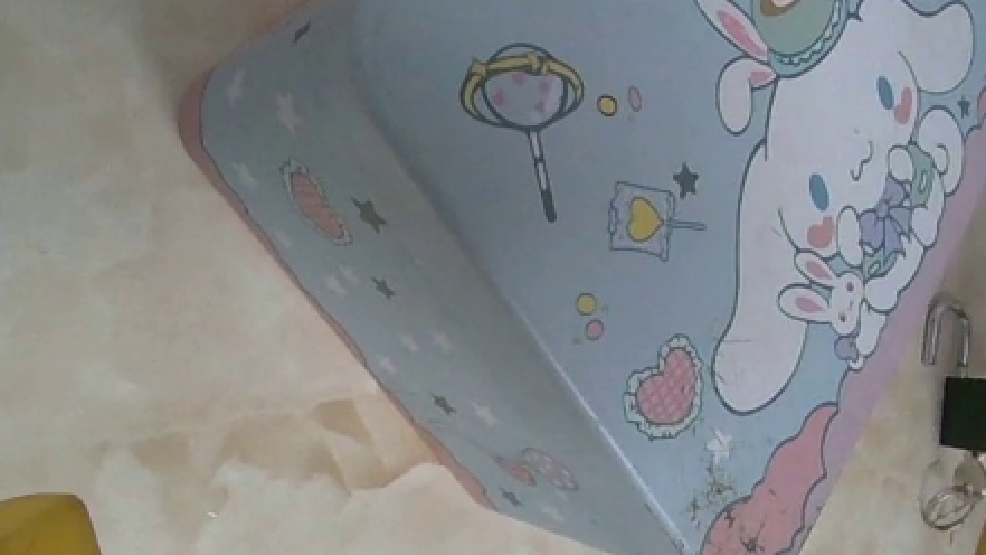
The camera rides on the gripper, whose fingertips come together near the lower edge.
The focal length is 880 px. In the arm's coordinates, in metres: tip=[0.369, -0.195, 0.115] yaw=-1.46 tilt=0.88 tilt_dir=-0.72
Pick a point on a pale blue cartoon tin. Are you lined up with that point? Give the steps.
Pale blue cartoon tin: pixel (624, 160)
Where the gripper would land if lowered vertically: (192, 436)
Error right in the image: about 0.038 m
Error up in the image: about 0.049 m
Image right, in the arm's axes = (cos(yaw), sin(yaw)) = (cos(-1.46), sin(-1.46)) = (0.111, -0.994)
Image up, in the arm's axes = (-sin(yaw), cos(yaw)) = (0.994, 0.111)
Move = error right * image right + error up * image up = 0.038 * (0.111, -0.994) + 0.049 * (0.994, 0.111) = (0.053, -0.032) m
Goal = tip + move = (0.369, -0.195) + (0.053, -0.032) = (0.422, -0.227) m
Length of the move = sqrt(0.053^2 + (-0.032)^2) = 0.062 m
Lined up (within 0.02 m)? 0.062 >= 0.02, so no
